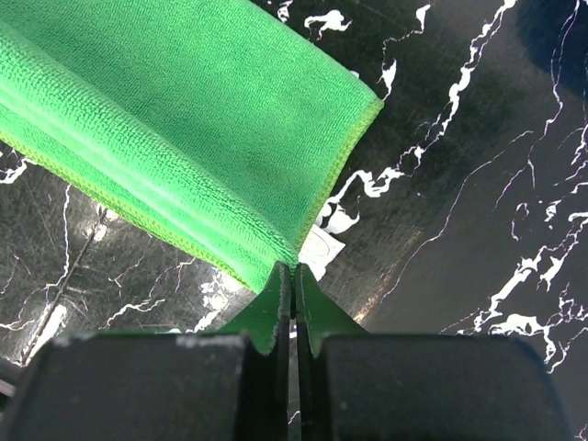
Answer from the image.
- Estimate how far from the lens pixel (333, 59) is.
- Close to 19.1 centimetres.
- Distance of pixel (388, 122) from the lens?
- It's roughly 20.1 centimetres from the lens.
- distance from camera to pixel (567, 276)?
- I'd say 22.1 centimetres.
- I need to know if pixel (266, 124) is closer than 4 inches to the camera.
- Nope.
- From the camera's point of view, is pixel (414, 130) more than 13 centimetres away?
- Yep.
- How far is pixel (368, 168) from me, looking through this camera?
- 20.7 centimetres or so.
